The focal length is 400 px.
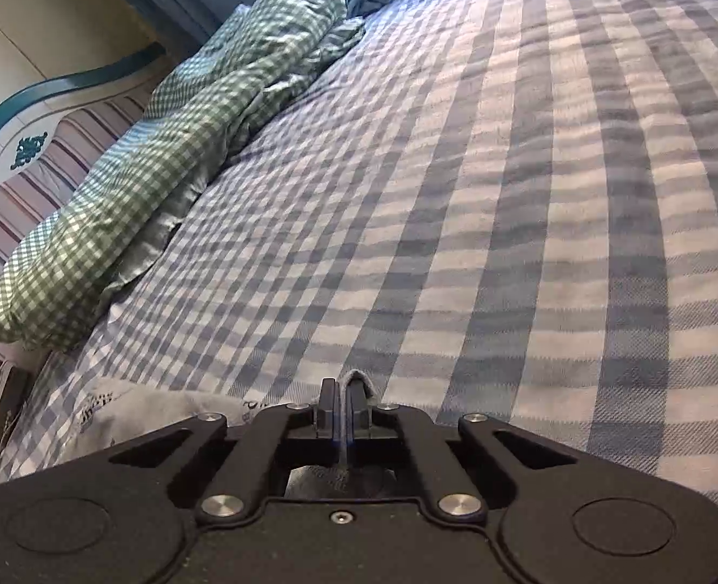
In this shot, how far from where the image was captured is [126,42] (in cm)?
116.2

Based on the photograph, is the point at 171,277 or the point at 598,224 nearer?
the point at 598,224

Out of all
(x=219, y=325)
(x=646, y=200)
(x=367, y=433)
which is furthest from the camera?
(x=219, y=325)

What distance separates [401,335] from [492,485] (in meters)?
0.134

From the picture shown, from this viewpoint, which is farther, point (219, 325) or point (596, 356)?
point (219, 325)

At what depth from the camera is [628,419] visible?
11.4 centimetres

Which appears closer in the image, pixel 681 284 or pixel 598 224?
pixel 681 284

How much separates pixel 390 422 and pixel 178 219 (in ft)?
1.809

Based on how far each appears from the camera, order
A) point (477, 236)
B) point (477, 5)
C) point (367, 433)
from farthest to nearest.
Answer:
point (477, 5) → point (477, 236) → point (367, 433)

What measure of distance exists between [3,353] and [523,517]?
1.239m

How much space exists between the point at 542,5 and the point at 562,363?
18.63 inches

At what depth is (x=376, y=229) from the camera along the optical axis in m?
0.267

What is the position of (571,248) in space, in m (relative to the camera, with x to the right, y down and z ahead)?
(0.100, -0.021, 0.172)

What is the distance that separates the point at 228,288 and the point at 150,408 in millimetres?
130

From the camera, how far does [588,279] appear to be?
0.157m

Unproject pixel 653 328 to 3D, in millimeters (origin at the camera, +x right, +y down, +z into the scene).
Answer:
(116, 14, 127)

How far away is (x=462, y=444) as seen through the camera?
0.277ft

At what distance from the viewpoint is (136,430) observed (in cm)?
24.1

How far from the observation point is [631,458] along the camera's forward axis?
10.6 cm

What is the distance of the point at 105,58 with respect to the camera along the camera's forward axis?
43.08 inches

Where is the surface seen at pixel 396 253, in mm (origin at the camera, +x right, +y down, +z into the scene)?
(23, -23, 242)

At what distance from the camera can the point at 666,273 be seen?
0.441 ft

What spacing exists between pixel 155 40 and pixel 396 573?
1.808 meters
